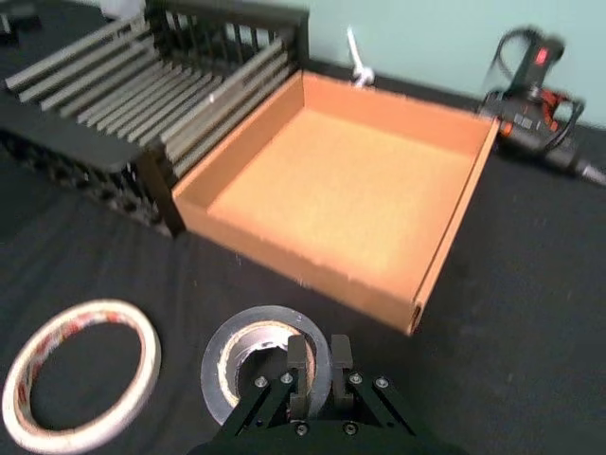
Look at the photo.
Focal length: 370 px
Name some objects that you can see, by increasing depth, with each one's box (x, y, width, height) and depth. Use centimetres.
white tape roll: [2, 300, 159, 154]; 21.9 cm
brown cardboard box: [173, 73, 324, 261]; 32.3 cm
black power tool: [479, 28, 127, 158]; 32.6 cm
black slatted rack: [0, 0, 309, 234]; 41.0 cm
white plastic object: [348, 27, 27, 60]; 43.5 cm

